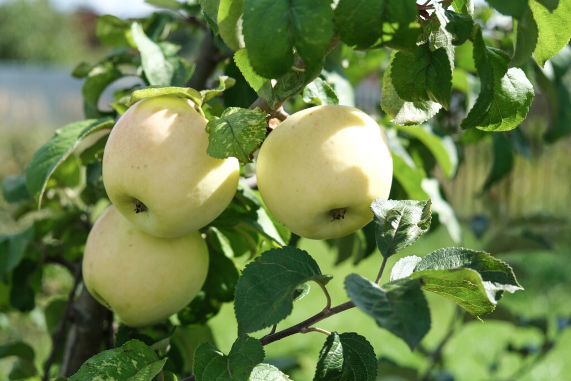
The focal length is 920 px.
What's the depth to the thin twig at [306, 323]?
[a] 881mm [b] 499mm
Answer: [b] 499mm
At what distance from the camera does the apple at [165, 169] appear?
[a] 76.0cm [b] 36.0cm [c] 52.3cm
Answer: [c] 52.3cm
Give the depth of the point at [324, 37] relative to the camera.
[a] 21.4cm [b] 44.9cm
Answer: [b] 44.9cm
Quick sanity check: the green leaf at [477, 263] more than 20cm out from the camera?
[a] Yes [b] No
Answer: [a] Yes
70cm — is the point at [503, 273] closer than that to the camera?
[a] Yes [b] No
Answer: [a] Yes
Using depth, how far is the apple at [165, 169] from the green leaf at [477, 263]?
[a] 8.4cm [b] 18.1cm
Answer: [b] 18.1cm
